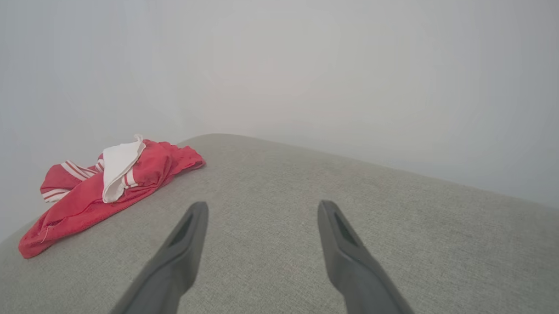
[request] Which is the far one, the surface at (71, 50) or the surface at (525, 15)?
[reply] The surface at (71, 50).
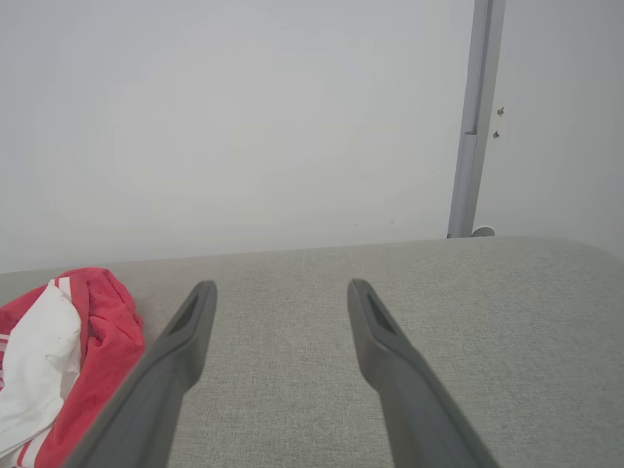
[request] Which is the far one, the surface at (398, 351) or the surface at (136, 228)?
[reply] The surface at (136, 228).
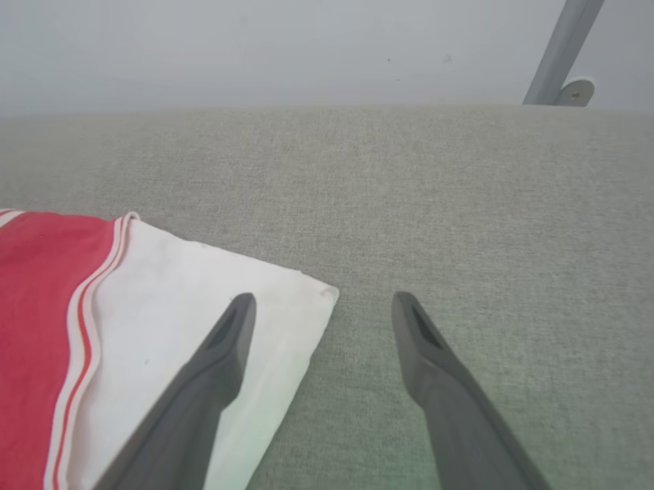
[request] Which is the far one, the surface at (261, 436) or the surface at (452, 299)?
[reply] The surface at (452, 299).
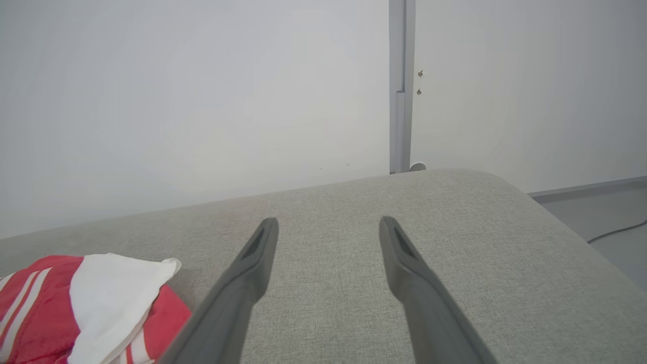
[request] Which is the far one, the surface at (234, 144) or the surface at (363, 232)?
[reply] The surface at (234, 144).
